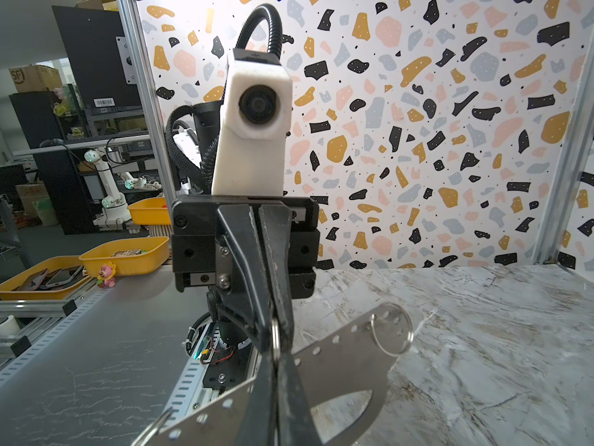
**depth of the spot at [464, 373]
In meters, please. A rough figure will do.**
0.42m.

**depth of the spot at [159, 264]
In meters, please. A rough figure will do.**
0.75m.

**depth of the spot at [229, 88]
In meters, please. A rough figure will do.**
0.13m.

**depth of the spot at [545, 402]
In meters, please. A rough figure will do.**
0.38m.

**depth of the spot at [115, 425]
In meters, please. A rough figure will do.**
0.35m.

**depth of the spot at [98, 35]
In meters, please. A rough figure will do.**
0.65m.

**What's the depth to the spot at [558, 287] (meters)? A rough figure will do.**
0.60m.

